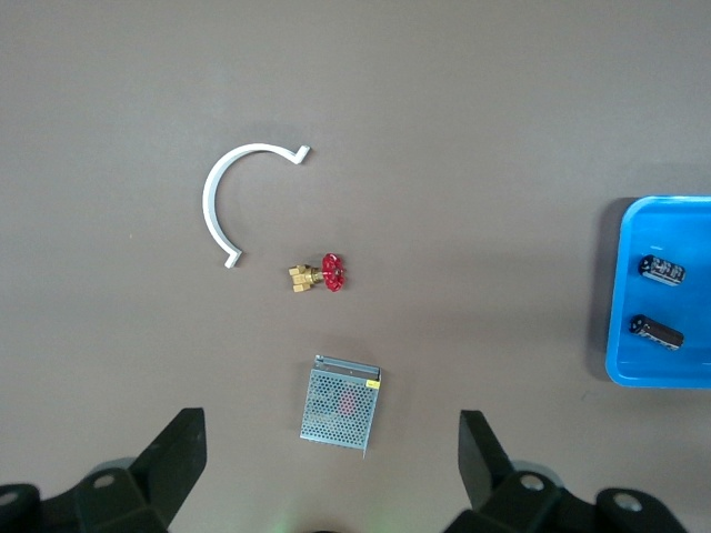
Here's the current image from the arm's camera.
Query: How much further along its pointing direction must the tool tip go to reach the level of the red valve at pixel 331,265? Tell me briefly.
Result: Approx. 41.6 centimeters.
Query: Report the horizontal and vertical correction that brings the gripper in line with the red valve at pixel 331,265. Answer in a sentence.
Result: The move is 2.7 centimeters left and 3.3 centimeters up.
